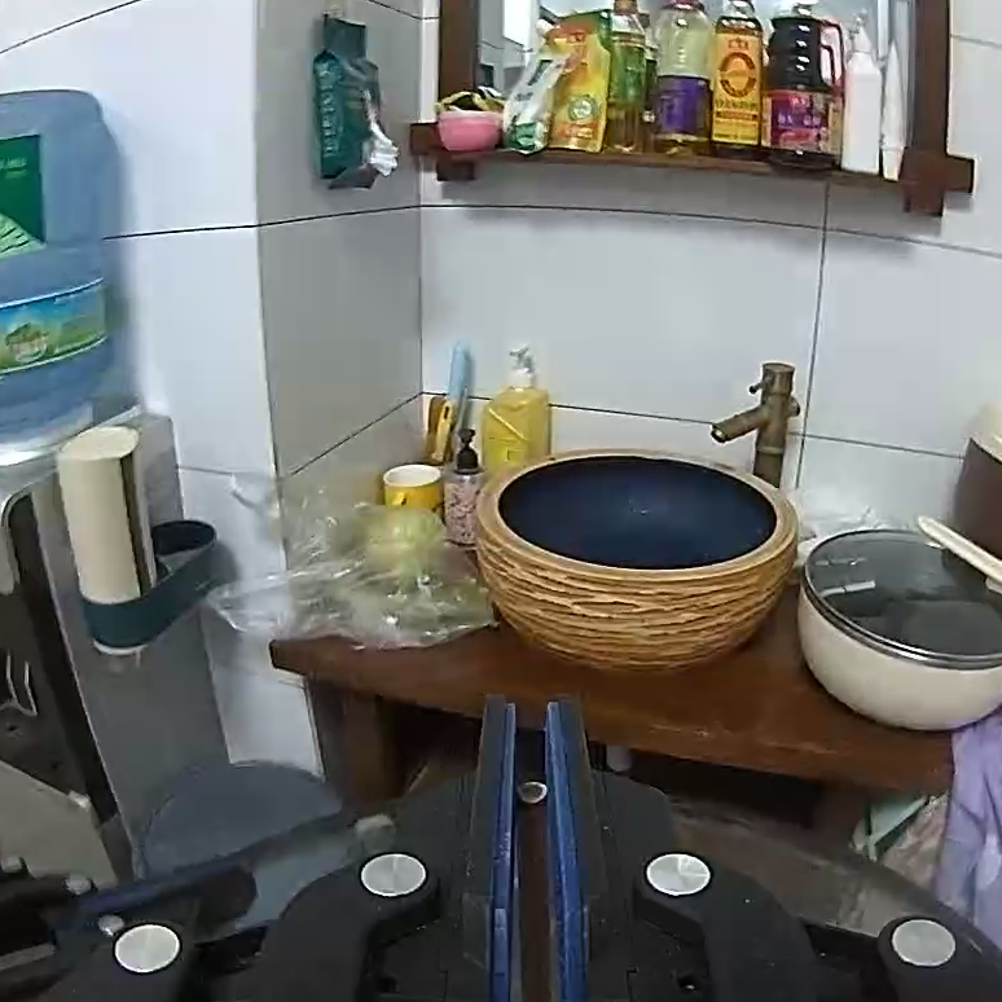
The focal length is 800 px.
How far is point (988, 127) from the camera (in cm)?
85.2
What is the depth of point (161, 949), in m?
0.060
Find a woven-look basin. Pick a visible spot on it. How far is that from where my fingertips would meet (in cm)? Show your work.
Where the fingertips would meet: pixel (530, 731), depth ≈ 12.9 cm
Woven-look basin: pixel (637, 537), depth ≈ 107.4 cm
Forward = object depth − fingertip depth = 107.4 − 12.9 = 94.5 cm
Right of the fingertips ≈ 15.3 cm
Down from the fingertips ≈ -0.2 cm
Distance = √(forward² + right² + down²) = √(94.5² + 15.3² + (-0.2)²) = 95.7 cm
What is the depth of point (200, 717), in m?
1.073
